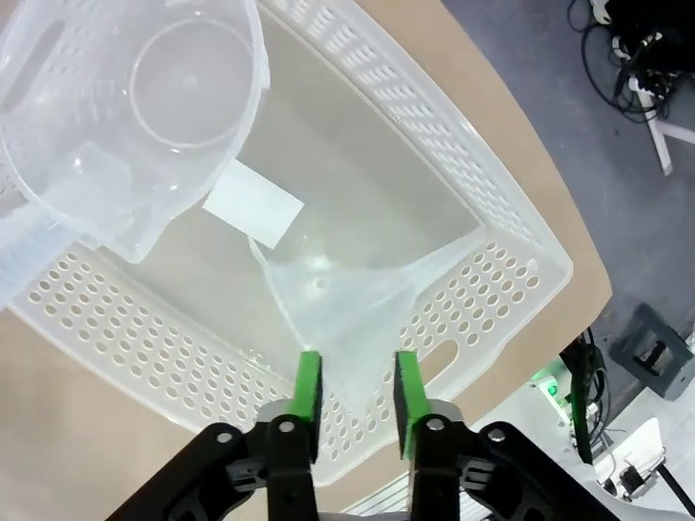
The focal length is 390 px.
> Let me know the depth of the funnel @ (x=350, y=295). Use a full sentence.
The funnel @ (x=350, y=295) appears at a camera distance of 263 mm.
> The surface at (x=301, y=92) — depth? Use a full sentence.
The distance from the camera to the surface at (x=301, y=92) is 202 mm.
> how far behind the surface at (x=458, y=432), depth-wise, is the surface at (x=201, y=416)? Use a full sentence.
Depth-wise, the surface at (x=201, y=416) exceeds the surface at (x=458, y=432) by 104 mm.
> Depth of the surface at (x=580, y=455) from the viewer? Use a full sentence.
The estimated depth of the surface at (x=580, y=455) from the camera is 410 mm.
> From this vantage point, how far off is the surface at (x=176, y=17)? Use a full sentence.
The surface at (x=176, y=17) has a depth from the camera of 171 mm.
